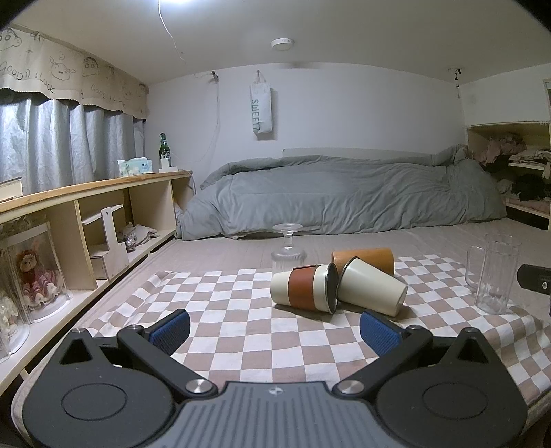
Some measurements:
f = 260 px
From where the picture was taken, pixel column 308, row 301 is about 1.3 feet away.
Straight-line distance, pixel column 404, row 187 to pixel column 236, row 213: 2.9 feet.
Checking pixel column 404, row 187 against pixel column 187, row 166, the farther from the camera turns out to be pixel column 187, row 166.
Out of pixel column 354, row 92 and pixel column 236, row 213, the one further from the camera is pixel column 354, row 92.
The camera is separated from pixel column 365, row 167 by 4.4 feet.
The camera is separated from pixel column 221, row 251 by 3.2 feet.
From pixel column 221, row 251 to pixel column 308, row 301 it is 2.1 feet.
